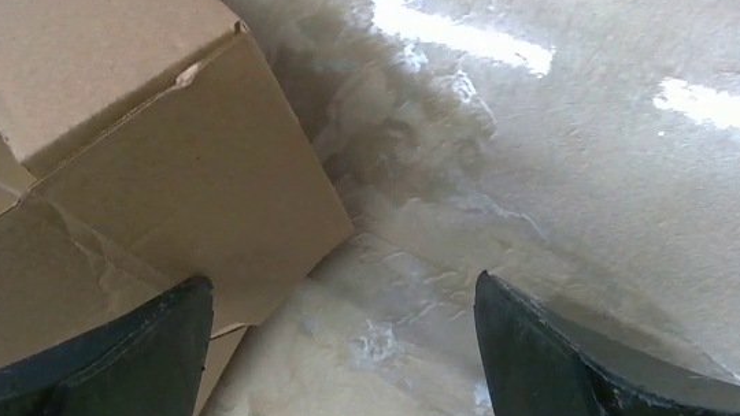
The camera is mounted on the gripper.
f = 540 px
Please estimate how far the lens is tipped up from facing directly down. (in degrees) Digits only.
31
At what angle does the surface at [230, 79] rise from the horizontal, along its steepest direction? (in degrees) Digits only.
85
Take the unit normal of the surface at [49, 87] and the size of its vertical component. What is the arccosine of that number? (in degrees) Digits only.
40
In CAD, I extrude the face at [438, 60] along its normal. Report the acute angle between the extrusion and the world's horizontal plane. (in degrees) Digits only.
90
